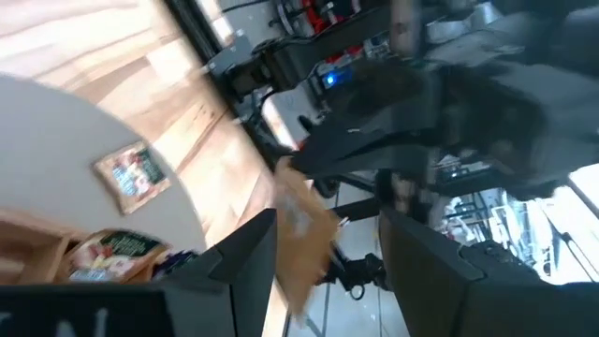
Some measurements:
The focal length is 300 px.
horizontal and vertical fingertip correction for the brownish sachet at (301, 229)	left: 0.010 m, down: 0.023 m
forward gripper travel left to the brownish sachet at (301, 229)	0.034 m
